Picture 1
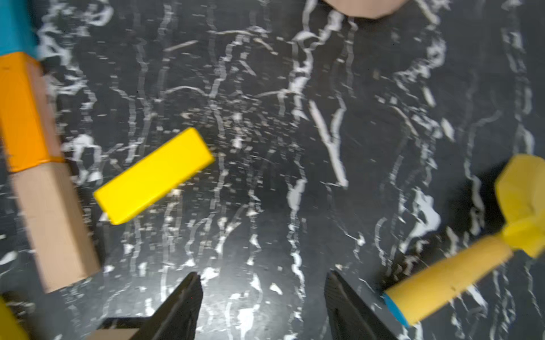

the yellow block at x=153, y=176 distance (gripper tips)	115 mm
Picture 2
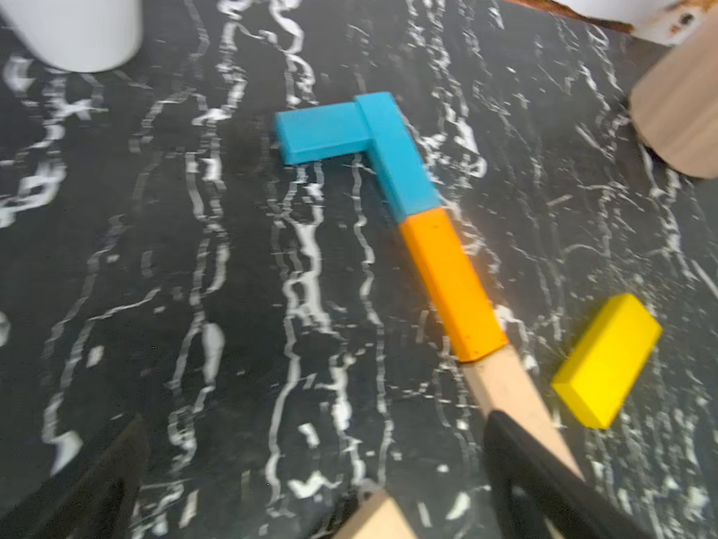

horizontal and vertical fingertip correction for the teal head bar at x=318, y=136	right by 1 mm; up by 39 mm
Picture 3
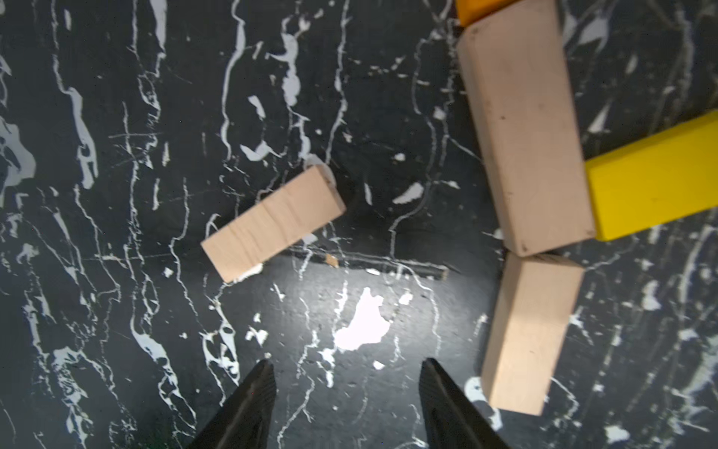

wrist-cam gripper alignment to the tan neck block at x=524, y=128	right by 68 mm; up by 76 mm
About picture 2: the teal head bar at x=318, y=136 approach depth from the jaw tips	163 mm
